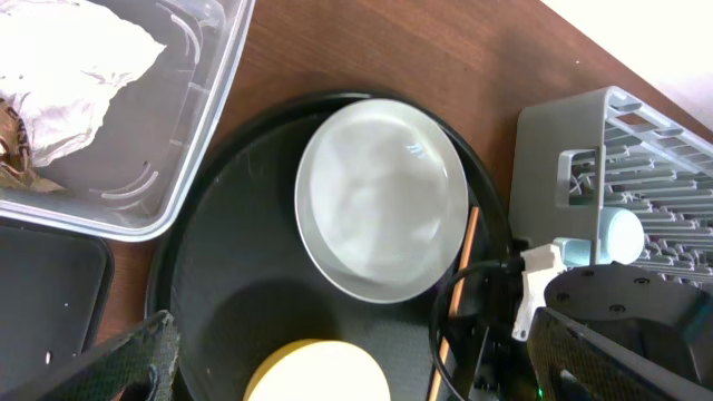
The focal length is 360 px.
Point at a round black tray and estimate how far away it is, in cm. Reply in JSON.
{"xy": [246, 293], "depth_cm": 29.3}
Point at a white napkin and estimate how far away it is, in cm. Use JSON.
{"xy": [78, 51], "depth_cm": 22.4}
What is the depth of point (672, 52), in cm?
53.8
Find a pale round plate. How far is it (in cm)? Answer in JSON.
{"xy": [382, 189], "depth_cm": 35.6}
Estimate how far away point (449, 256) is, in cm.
37.0
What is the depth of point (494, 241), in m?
0.411
